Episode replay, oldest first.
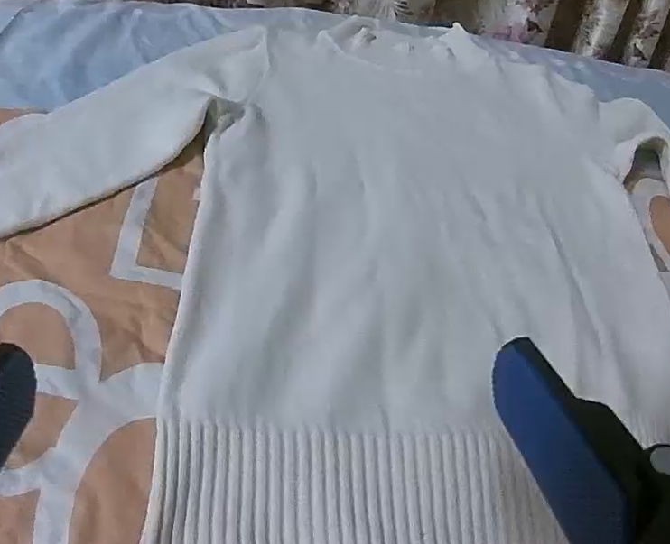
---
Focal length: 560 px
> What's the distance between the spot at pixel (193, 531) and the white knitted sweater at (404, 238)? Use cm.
24.4 centimetres
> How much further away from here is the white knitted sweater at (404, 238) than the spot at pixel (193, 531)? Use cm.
14.7 centimetres
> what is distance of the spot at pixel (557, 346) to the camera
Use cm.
35.4 centimetres
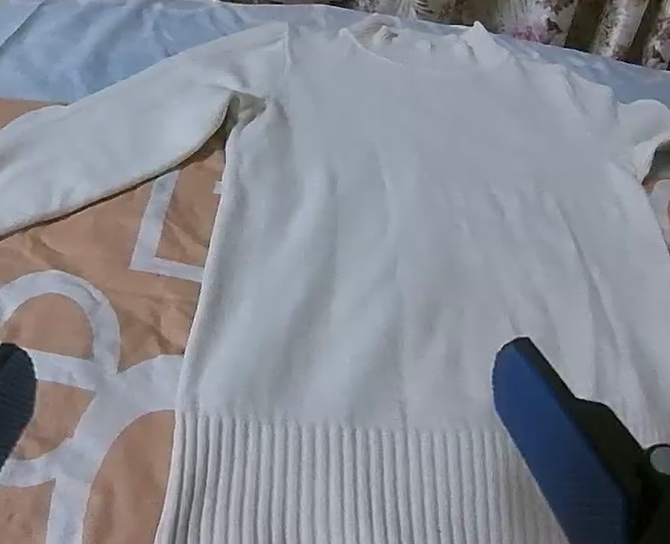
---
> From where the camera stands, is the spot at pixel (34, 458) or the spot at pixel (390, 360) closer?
The spot at pixel (34, 458)
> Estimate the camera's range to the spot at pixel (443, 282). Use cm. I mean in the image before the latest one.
37.7 centimetres
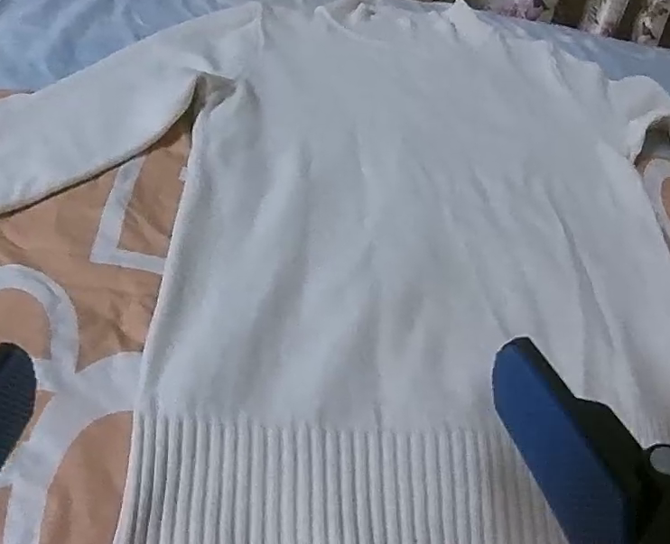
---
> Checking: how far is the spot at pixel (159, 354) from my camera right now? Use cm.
28.8 centimetres
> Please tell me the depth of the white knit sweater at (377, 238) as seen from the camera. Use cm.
36.2 centimetres
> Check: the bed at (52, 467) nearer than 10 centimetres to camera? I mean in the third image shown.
No
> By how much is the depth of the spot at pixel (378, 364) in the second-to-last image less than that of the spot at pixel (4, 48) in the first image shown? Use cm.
15.8 centimetres
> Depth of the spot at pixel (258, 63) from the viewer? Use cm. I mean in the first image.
51.5 centimetres
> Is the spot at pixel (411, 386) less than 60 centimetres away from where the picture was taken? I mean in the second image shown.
Yes
